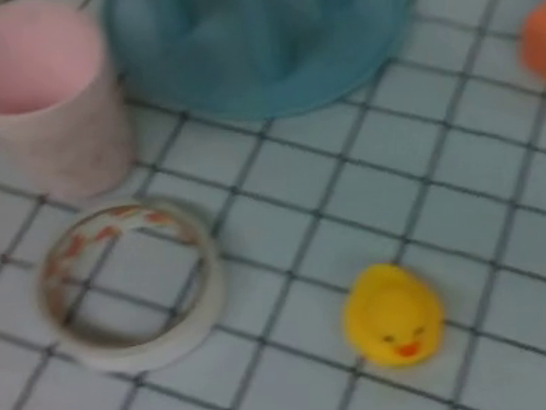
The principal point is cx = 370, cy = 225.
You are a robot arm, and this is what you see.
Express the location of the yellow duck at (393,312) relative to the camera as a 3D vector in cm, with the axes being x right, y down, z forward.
1.0, 4.0, 41.6
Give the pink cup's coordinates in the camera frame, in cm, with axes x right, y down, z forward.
-17.7, -8.2, 47.6
